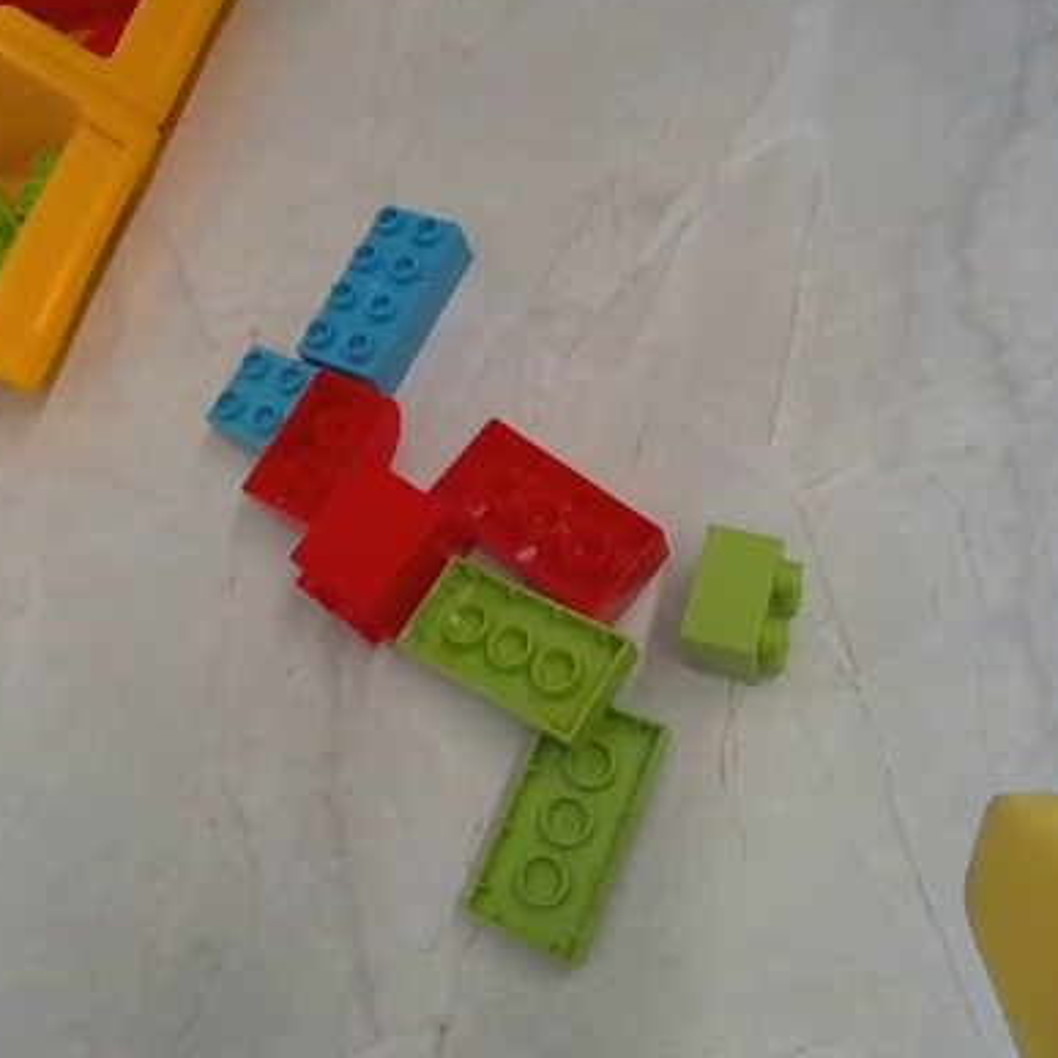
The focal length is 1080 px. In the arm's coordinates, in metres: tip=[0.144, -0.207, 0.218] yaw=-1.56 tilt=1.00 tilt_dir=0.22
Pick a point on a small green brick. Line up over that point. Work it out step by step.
Small green brick: at (747, 589)
Going straight down, the gripper lands at: (684, 976)
Error right in the image ≈ 0.029 m
Error up in the image ≈ 0.086 m
Image right, in the arm's axes = (cos(yaw), sin(yaw)) = (cos(-1.56), sin(-1.56)) = (0.011, -1.000)
Image up, in the arm's axes = (-sin(yaw), cos(yaw)) = (1.000, 0.011)
Move = error right × image right + error up × image up = 0.029 × (0.011, -1.000) + 0.086 × (1.000, 0.011) = (0.086, -0.028) m
Goal = tip + move = (0.144, -0.207) + (0.086, -0.028) = (0.230, -0.235) m
Length of the move = √(0.086² + (-0.028)²) = 0.090 m
Lined up before the move (within 0.02 m)? 0.090 ≥ 0.02, so no
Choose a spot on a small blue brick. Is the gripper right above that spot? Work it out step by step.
Small blue brick: at (370, 329)
Going straight down, the gripper lands at: (684, 976)
Error right in the image ≈ -0.076 m
Error up in the image ≈ 0.194 m
Image right, in the arm's axes = (cos(yaw), sin(yaw)) = (cos(-1.56), sin(-1.56)) = (0.011, -1.000)
Image up, in the arm's axes = (-sin(yaw), cos(yaw)) = (1.000, 0.011)
Move = error right × image right + error up × image up = -0.076 × (0.011, -1.000) + 0.194 × (1.000, 0.011) = (0.193, 0.078) m
Goal = tip + move = (0.144, -0.207) + (0.193, 0.078) = (0.337, -0.129) m
Length of the move = √(0.193² + 0.078²) = 0.208 m
Lined up (within 0.02 m)? 0.208 ≥ 0.02, so no
